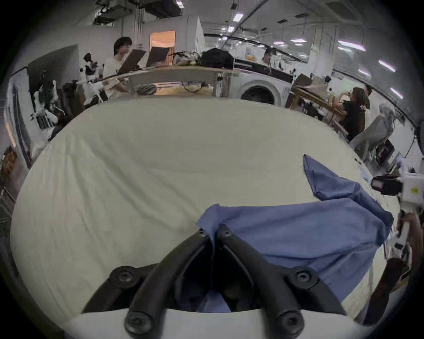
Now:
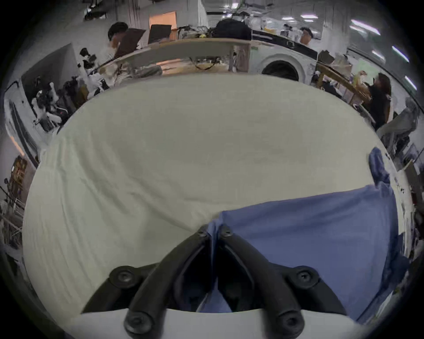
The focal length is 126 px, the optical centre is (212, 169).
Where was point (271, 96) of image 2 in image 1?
[238, 116]
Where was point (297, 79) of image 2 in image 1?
[273, 101]
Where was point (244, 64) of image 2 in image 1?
[226, 90]
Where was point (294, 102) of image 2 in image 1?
[256, 120]
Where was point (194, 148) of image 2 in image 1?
[173, 146]
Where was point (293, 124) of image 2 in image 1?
[248, 135]
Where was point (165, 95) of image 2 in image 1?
[158, 112]
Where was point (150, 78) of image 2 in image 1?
[146, 96]
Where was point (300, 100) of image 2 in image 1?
[264, 119]
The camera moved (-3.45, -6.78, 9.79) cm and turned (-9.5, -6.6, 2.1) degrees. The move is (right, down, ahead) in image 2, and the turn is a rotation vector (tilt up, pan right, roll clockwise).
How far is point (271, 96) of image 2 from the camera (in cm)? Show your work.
In image 1: (238, 116)
Lens distortion: too large to triangulate
Depth ≈ 31.4 cm
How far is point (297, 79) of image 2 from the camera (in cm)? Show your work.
In image 1: (273, 101)
Lens distortion: too large to triangulate
Depth ≈ 70.9 cm
